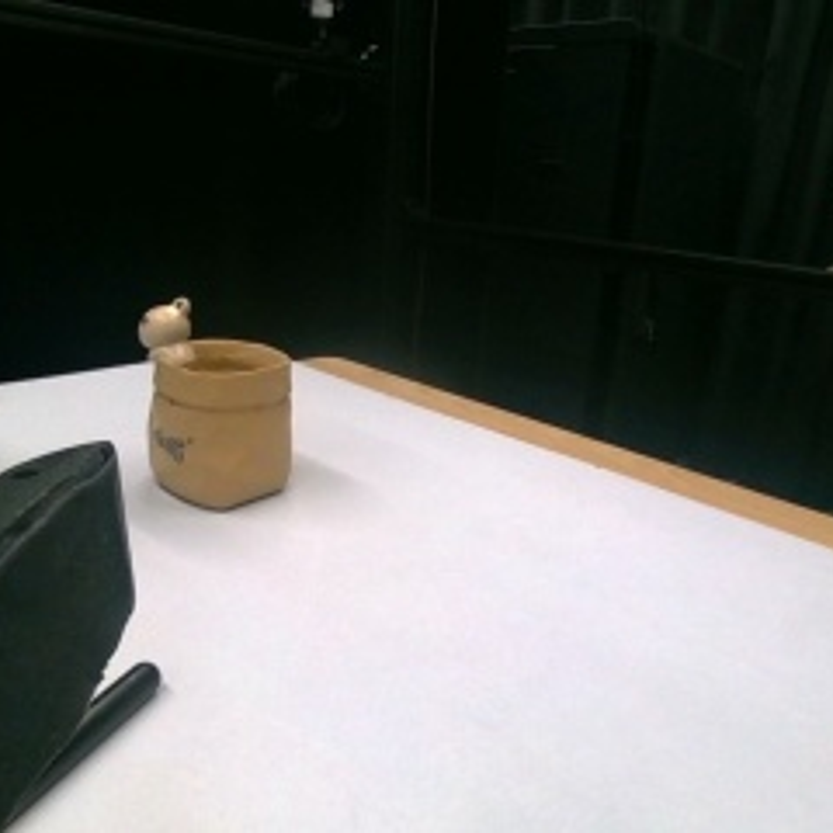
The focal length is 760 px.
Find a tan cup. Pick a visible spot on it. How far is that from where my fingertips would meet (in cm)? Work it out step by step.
Where the fingertips would meet: pixel (481, 460), depth ≈ 11.2 cm
Tan cup: pixel (220, 393), depth ≈ 38.6 cm
Ahead = object depth - fingertip depth = 38.6 - 11.2 = 27.4 cm
Right of the fingertips ≈ -11.2 cm
Down from the fingertips ≈ -1.8 cm
Straight-line distance = √(ahead² + right² + down²) = √(27.4² + (-11.2)² + (-1.8)²) = 29.7 cm
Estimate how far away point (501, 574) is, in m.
0.364
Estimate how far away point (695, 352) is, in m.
2.039
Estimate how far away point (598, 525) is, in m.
0.421
